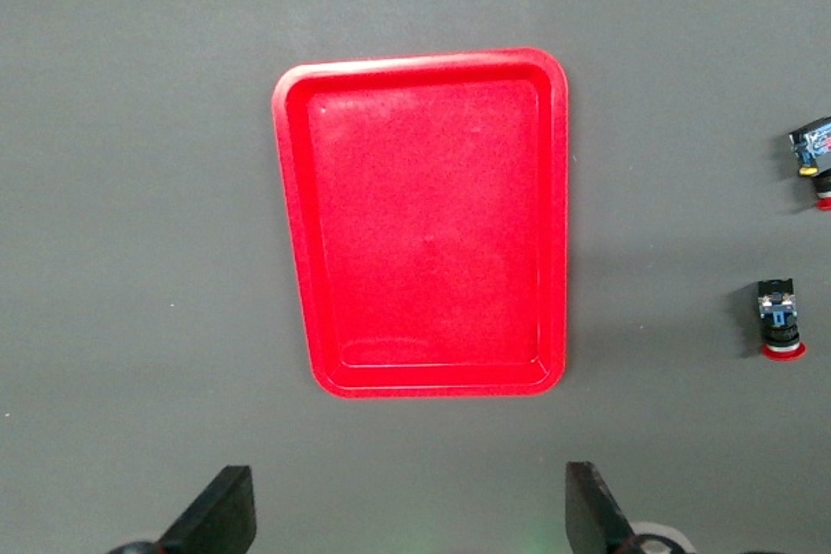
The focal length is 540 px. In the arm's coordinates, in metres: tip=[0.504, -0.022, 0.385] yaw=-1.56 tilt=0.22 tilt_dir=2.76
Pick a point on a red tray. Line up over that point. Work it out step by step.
Red tray: at (423, 163)
Where the gripper would land: (467, 246)
Offset right in the picture ≈ -0.041 m
Offset up in the picture ≈ 0.081 m
Picture right, in the arm's axes = (cos(yaw), sin(yaw)) = (cos(-1.56), sin(-1.56)) = (0.011, -1.000)
Picture up, in the arm's axes = (-sin(yaw), cos(yaw)) = (1.000, 0.011)
Move = offset right × picture right + offset up × picture up = -0.041 × (0.011, -1.000) + 0.081 × (1.000, 0.011) = (0.081, 0.042) m
Goal = tip + move = (0.504, -0.022) + (0.081, 0.042) = (0.585, 0.020) m
Distance to move = √(0.081² + 0.042²) = 0.091 m
Lined up before the move (within 0.02 m)? 0.091 ≥ 0.02, so no
